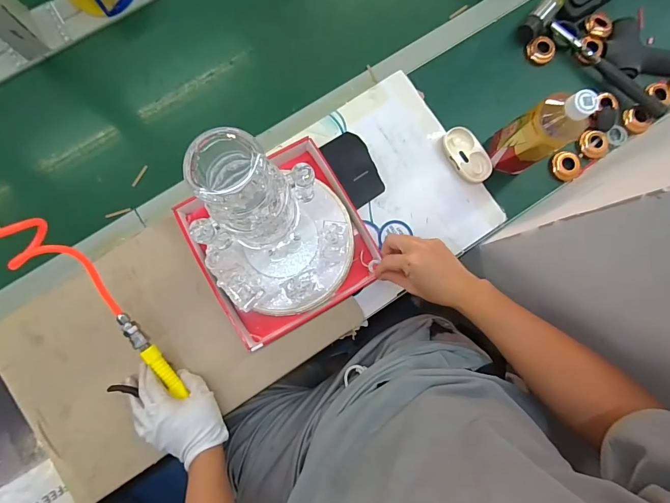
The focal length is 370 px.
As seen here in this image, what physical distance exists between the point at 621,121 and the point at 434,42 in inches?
13.52

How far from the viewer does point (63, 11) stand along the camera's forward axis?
615 mm

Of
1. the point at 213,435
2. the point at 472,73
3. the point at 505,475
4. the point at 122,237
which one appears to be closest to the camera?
the point at 505,475

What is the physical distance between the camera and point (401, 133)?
0.612m

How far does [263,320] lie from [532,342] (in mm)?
359

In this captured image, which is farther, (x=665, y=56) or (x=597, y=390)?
(x=665, y=56)

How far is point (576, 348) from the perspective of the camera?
38.9 cm

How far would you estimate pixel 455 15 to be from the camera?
64.9 cm

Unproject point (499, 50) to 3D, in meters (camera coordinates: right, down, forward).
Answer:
(0.282, -0.345, 0.637)

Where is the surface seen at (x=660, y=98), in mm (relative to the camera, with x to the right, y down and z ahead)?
(547, -258, 624)

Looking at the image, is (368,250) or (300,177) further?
(368,250)

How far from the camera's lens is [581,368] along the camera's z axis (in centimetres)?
37.4

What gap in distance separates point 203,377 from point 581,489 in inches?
18.84

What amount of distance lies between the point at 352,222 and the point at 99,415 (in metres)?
0.471

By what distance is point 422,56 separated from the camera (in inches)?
24.75

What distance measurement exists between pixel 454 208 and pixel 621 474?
1.319ft

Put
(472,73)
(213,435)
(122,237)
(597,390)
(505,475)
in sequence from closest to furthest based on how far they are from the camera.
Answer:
(505,475) < (597,390) < (213,435) < (122,237) < (472,73)

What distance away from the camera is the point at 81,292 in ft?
1.833

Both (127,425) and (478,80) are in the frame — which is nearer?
(127,425)

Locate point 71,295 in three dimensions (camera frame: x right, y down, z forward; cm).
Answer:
(-39.6, 6.6, 55.9)

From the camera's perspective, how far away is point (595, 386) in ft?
1.188

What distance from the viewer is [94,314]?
558 mm

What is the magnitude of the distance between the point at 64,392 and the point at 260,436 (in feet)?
0.969
